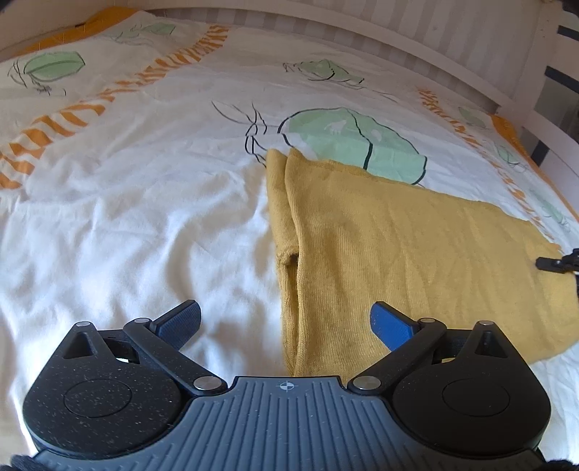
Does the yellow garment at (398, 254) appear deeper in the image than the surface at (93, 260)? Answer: Yes
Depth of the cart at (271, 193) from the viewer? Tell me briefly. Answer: I don't see the cart anywhere in the frame.
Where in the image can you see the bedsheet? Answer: (127, 217)
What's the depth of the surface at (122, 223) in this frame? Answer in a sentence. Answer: The picture puts the surface at (122, 223) at a depth of 16.3 cm.
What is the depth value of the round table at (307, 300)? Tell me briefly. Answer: I don't see any round table in this image.
